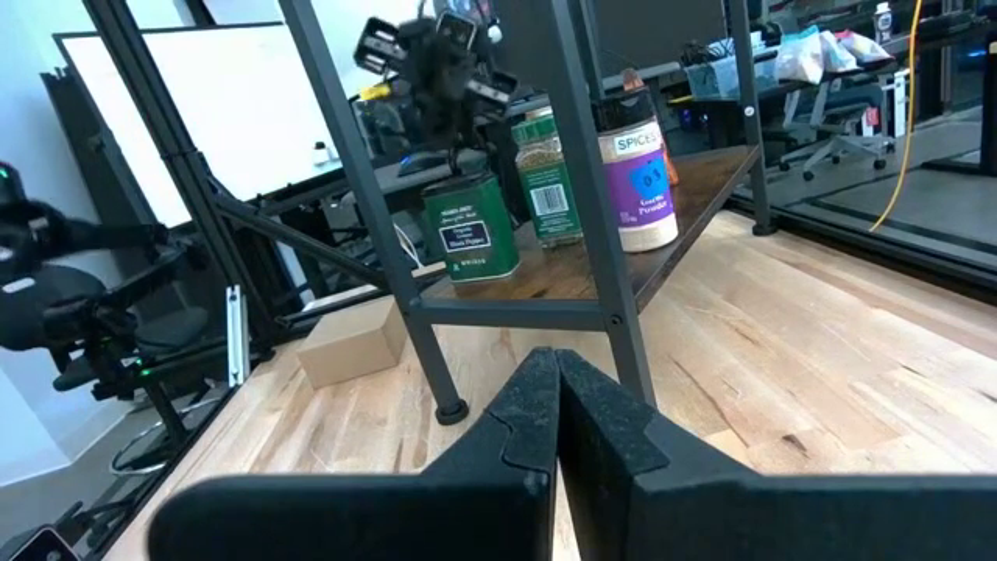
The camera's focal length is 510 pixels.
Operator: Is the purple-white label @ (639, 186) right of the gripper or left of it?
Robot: right
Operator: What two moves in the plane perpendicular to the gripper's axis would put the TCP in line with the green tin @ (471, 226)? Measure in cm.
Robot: left: 4.2 cm / down: 4.8 cm
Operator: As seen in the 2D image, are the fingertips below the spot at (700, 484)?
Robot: no
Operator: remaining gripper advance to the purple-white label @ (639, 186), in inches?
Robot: roughly 10.2 in
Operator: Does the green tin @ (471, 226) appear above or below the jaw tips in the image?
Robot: above
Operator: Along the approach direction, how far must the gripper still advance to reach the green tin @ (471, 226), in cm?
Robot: roughly 31.1 cm
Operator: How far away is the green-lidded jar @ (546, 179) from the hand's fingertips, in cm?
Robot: roughly 33.0 cm
